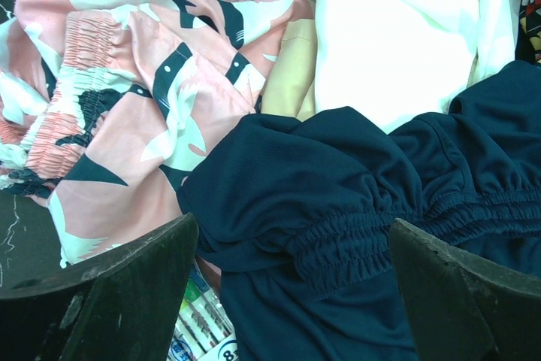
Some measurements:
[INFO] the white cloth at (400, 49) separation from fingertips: 23 centimetres
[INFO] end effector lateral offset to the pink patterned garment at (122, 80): 13 centimetres left
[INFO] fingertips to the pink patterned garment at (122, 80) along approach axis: 13 centimetres
